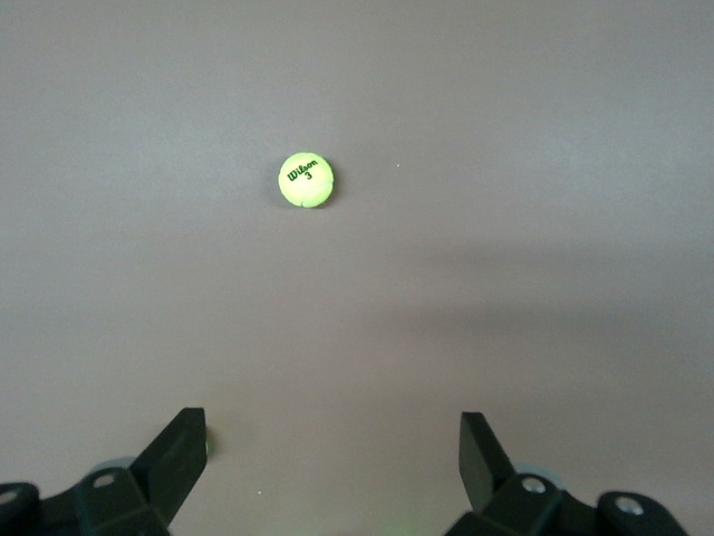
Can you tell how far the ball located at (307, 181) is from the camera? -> 20.7 in
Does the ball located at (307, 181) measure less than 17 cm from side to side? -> yes
